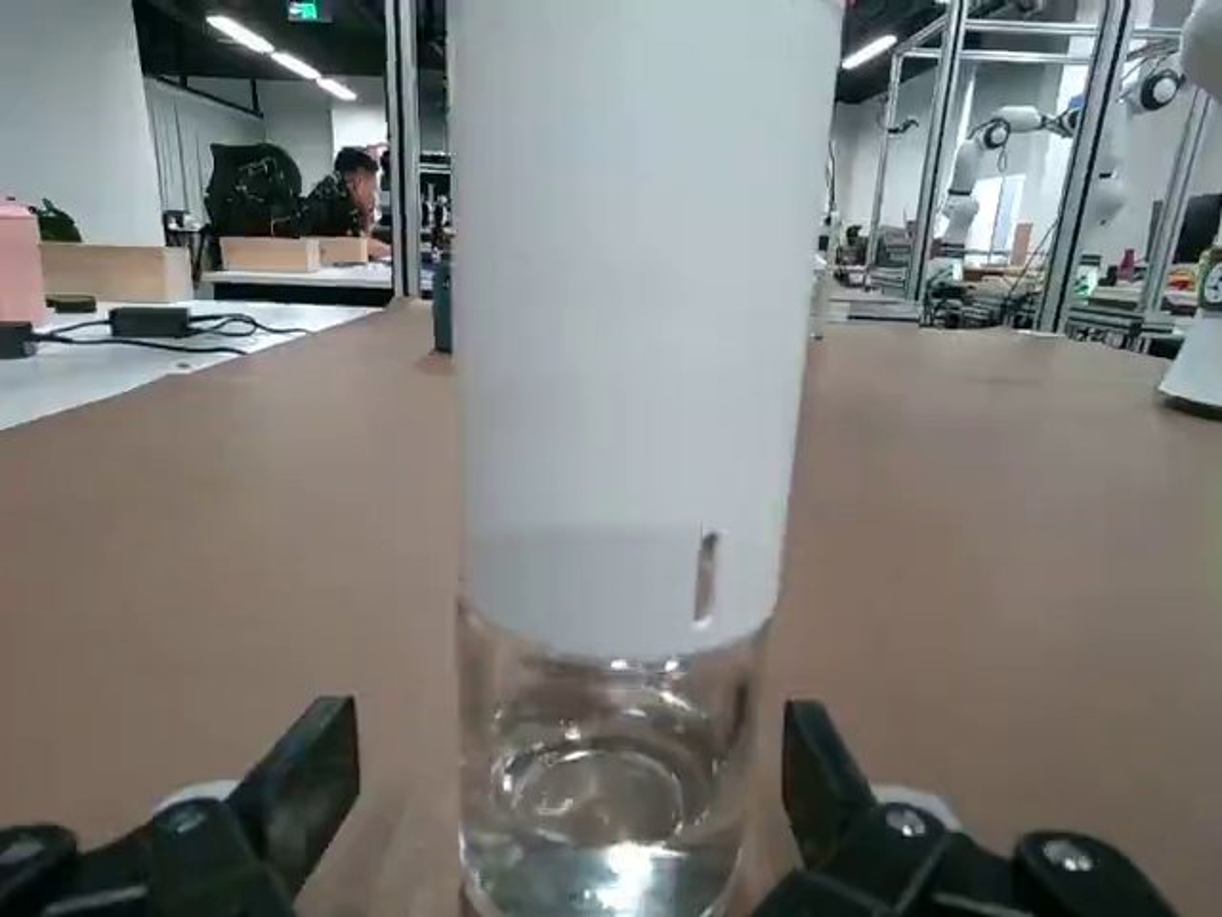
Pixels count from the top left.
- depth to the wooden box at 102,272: 126cm
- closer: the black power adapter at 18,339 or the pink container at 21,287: the black power adapter
